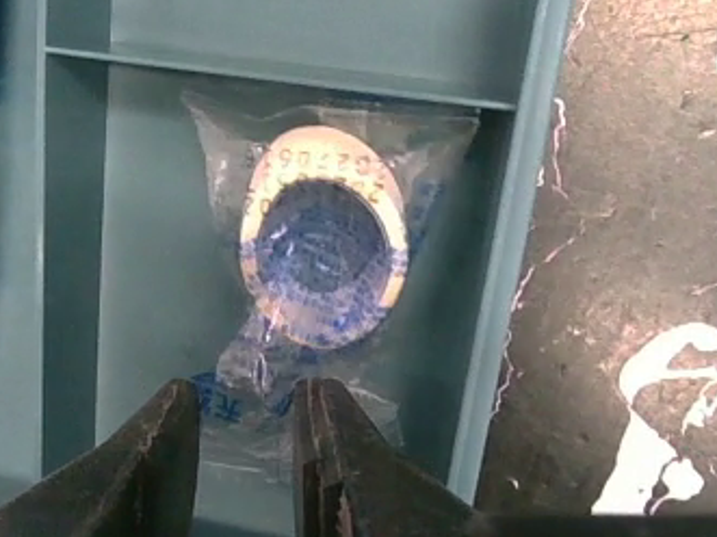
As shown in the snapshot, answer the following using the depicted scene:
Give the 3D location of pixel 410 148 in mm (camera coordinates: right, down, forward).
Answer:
(9, -21, 149)

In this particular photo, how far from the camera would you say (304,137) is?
5.67 inches

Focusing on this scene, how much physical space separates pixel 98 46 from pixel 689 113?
4.03 inches

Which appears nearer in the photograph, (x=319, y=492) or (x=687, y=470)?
(x=319, y=492)

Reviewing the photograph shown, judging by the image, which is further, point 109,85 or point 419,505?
point 109,85

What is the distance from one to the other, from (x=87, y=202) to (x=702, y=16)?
111 millimetres

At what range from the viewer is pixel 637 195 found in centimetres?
15.2

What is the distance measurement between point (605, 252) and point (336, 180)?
5.0cm

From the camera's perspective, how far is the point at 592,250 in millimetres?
155

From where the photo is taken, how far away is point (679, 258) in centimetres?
15.4

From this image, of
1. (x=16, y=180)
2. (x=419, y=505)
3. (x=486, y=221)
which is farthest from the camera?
(x=16, y=180)

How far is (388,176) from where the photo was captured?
5.67 inches

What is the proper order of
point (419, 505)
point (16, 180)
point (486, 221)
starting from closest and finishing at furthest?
1. point (419, 505)
2. point (486, 221)
3. point (16, 180)

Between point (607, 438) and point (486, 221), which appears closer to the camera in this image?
point (486, 221)

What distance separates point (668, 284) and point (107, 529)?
0.370ft

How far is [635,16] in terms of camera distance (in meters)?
0.14

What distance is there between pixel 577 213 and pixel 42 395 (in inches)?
4.04

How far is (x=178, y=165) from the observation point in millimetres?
159

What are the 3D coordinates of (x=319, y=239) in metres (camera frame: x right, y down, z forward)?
(-0.007, -0.005, 0.145)

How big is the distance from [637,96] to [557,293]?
3.7cm

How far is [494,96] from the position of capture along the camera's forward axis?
0.15 m

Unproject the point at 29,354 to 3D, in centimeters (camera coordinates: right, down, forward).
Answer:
(-6.9, 1.8, 17.3)

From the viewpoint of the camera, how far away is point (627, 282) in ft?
0.51
